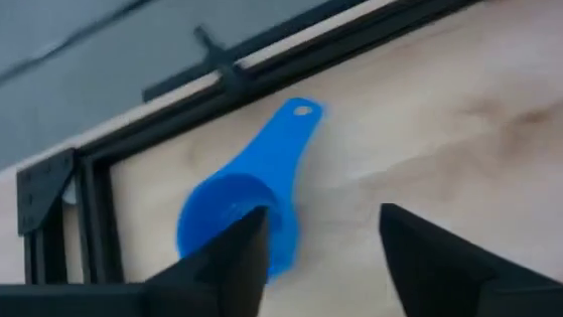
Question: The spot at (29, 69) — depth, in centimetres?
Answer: 148.3cm.

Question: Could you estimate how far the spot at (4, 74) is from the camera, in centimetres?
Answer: 152.2cm.

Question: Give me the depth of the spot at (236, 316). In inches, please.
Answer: 2.7in.

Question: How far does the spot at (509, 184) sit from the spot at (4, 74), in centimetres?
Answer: 197.1cm.

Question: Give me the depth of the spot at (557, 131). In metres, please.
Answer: 0.205m.

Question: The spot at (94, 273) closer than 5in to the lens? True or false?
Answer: False.

